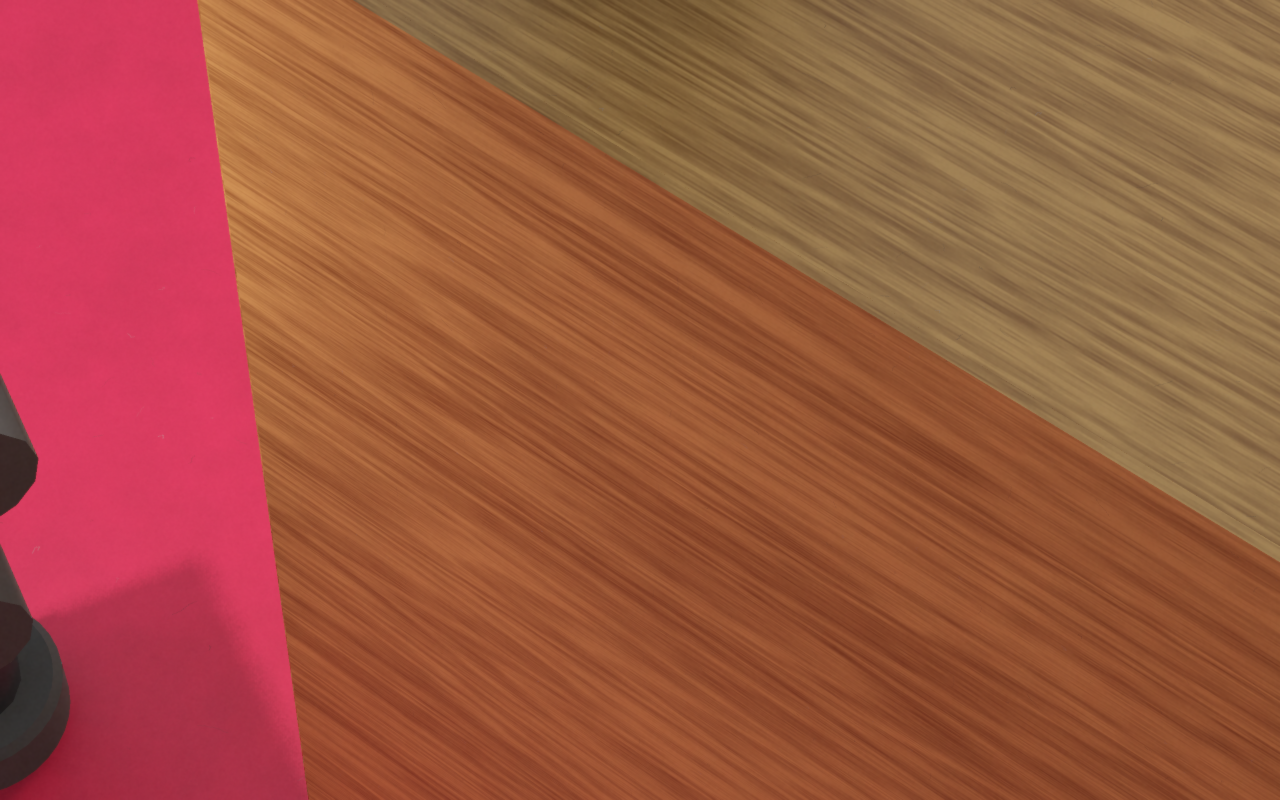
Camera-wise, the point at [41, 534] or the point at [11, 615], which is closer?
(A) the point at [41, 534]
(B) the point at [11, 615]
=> (B) the point at [11, 615]
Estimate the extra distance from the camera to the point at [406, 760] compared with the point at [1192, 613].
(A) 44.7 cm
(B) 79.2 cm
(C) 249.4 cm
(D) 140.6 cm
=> (A) 44.7 cm
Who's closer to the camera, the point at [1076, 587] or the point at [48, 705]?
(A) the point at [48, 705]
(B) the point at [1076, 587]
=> (B) the point at [1076, 587]
